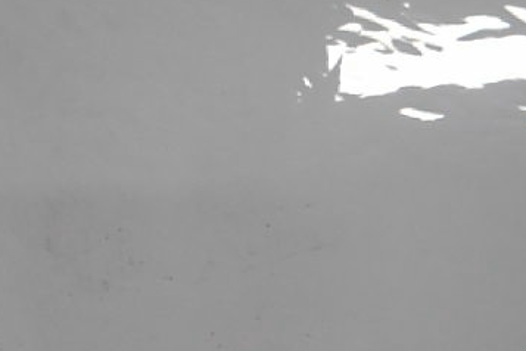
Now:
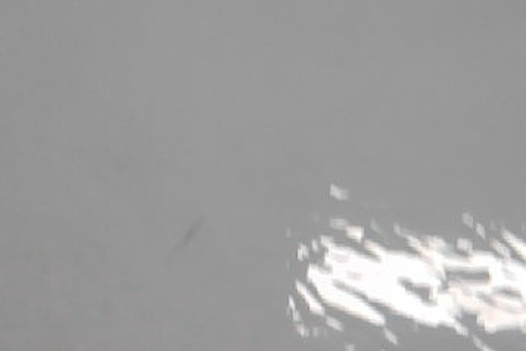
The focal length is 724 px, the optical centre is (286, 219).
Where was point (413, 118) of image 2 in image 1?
out of view
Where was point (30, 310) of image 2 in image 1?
out of view
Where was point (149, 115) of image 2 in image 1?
out of view
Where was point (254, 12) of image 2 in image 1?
out of view
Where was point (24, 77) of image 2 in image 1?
out of view
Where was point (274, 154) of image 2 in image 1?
out of view
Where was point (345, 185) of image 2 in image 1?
out of view
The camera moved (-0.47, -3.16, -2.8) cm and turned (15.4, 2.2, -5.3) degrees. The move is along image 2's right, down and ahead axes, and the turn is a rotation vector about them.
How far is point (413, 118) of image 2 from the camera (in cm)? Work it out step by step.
Match in image 1: out of view, so can't triangulate
Depth by eye ≈ 24.4 cm
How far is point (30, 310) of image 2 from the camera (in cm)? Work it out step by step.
Match in image 1: out of view, so can't triangulate
Depth by eye ≈ 21.3 cm
